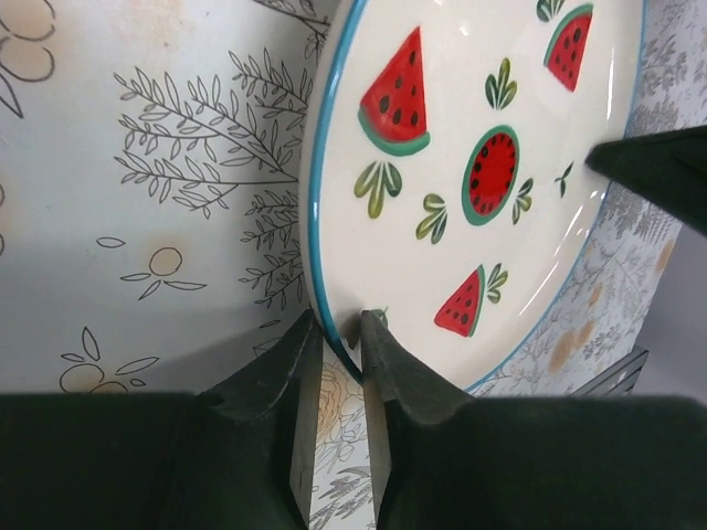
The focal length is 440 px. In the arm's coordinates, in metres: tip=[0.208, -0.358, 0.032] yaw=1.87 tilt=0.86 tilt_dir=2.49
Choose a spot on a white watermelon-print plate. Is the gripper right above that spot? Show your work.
White watermelon-print plate: at (450, 207)
Spot straight below the gripper: (340, 321)
Error right in the picture ≈ 0.053 m
Error up in the picture ≈ 0.032 m
Picture right, in the arm's axes = (cos(yaw), sin(yaw)) = (cos(1.87), sin(1.87)) = (-0.295, 0.956)
Picture up, in the arm's axes = (-sin(yaw), cos(yaw)) = (-0.956, -0.295)
Move = error right × picture right + error up × picture up = 0.053 × (-0.295, 0.956) + 0.032 × (-0.956, -0.295) = (-0.046, 0.041) m
New position = tip + move = (0.208, -0.358) + (-0.046, 0.041) = (0.162, -0.317) m
Distance to move = √((-0.046)² + 0.041²) = 0.062 m
Lined up (within 0.02 m)? 0.062 ≥ 0.02, so no
